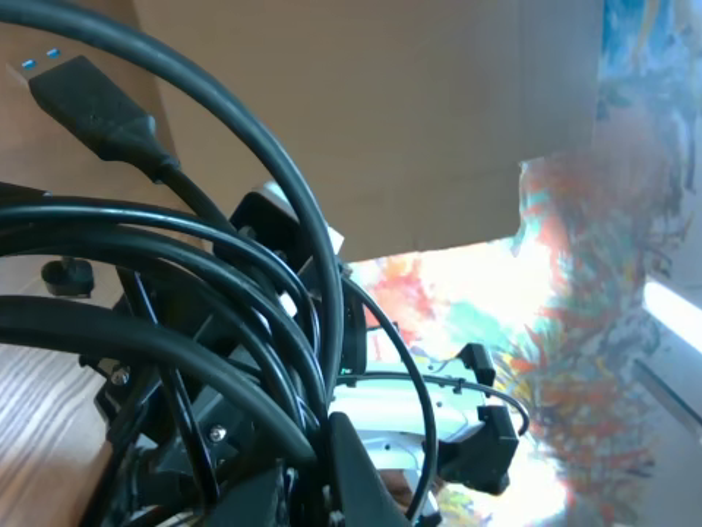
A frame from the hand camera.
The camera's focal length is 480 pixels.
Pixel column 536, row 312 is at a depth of 2.67 m.
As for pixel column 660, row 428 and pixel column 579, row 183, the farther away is pixel column 660, row 428.
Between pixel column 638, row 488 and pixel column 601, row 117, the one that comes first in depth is pixel column 601, row 117.
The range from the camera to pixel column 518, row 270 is 2.57 m.
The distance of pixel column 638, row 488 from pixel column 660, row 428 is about 0.47 m.
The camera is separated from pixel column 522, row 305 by 2.64 m.
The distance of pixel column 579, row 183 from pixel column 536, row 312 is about 0.71 m.
